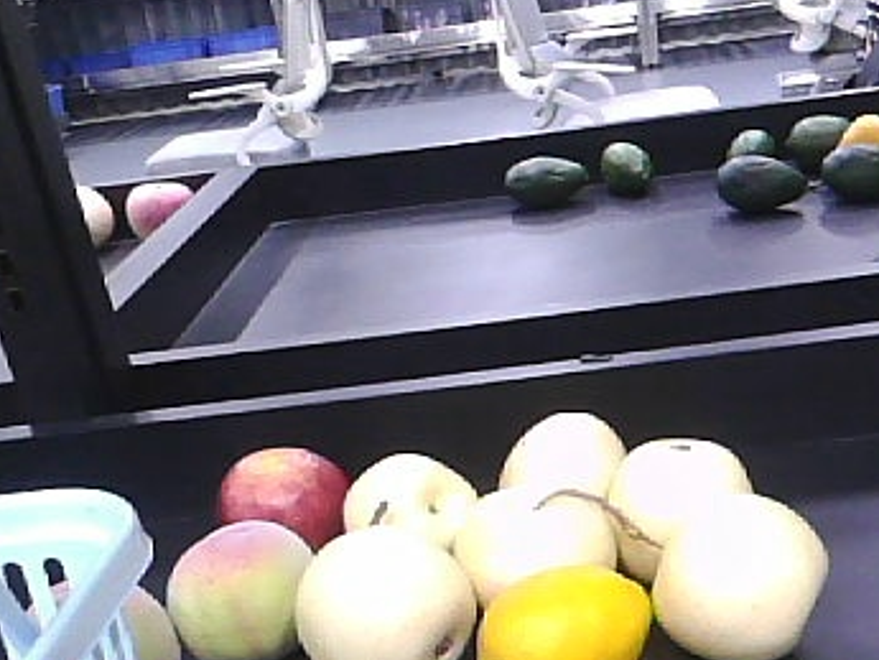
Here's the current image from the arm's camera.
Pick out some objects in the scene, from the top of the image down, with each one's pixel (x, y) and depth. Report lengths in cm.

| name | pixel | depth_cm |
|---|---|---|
| green avocado | [536, 182] | 148.7 |
| green avocado | [752, 184] | 135.4 |
| green apple | [569, 449] | 71.2 |
| green apple | [658, 482] | 66.7 |
| green apple | [408, 490] | 68.8 |
| green apple | [510, 533] | 63.7 |

